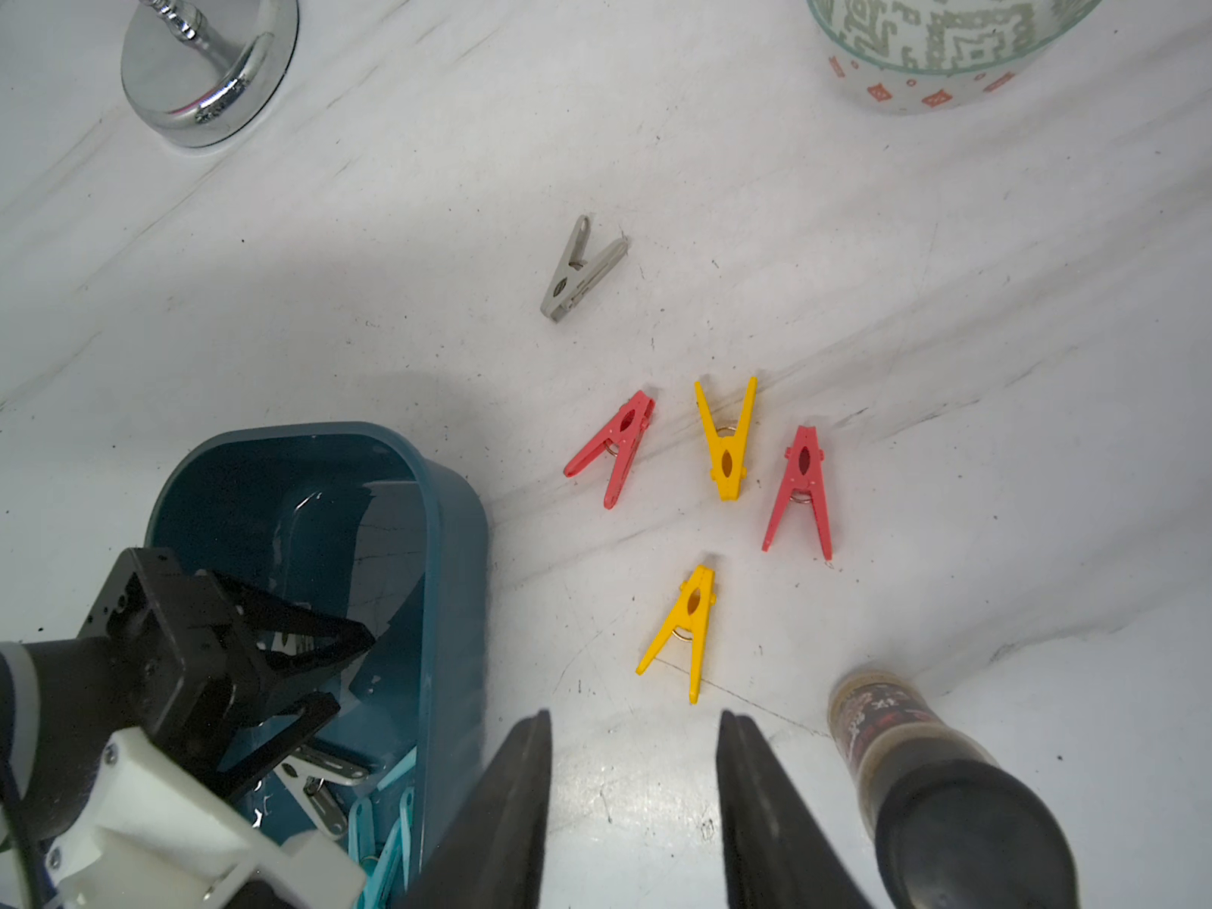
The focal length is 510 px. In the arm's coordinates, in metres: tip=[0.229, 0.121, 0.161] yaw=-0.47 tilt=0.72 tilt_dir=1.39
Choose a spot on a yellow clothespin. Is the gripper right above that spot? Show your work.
Yellow clothespin: at (695, 595)
Where the gripper would land: (717, 644)
Error right in the picture ≈ -0.010 m
Error up in the picture ≈ 0.021 m
Picture right, in the arm's axes = (cos(yaw), sin(yaw)) = (cos(-0.47), sin(-0.47)) = (0.892, -0.453)
Picture up, in the arm's axes = (-sin(yaw), cos(yaw)) = (0.453, 0.892)
Move = error right × picture right + error up × picture up = -0.010 × (0.892, -0.453) + 0.021 × (0.453, 0.892) = (0.001, 0.023) m
Goal = tip + move = (0.229, 0.121) + (0.001, 0.023) = (0.230, 0.144) m
Distance to move = √(0.001² + 0.023²) = 0.023 m
Lined up (within 0.02 m)? 0.023 ≥ 0.02, so no
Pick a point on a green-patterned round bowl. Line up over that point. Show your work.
Green-patterned round bowl: at (979, 32)
Where the gripper would land: (717, 644)
Error right in the picture ≈ 0.132 m
Error up in the picture ≈ 0.263 m
Picture right, in the arm's axes = (cos(yaw), sin(yaw)) = (cos(-0.47), sin(-0.47)) = (0.892, -0.453)
Picture up, in the arm's axes = (-sin(yaw), cos(yaw)) = (0.453, 0.892)
Move = error right × picture right + error up × picture up = 0.132 × (0.892, -0.453) + 0.263 × (0.453, 0.892) = (0.237, 0.175) m
Goal = tip + move = (0.229, 0.121) + (0.237, 0.175) = (0.466, 0.296) m
Distance to move = √(0.237² + 0.175²) = 0.295 m
Lined up to begin with (within 0.02 m)? 0.295 ≥ 0.02, so no
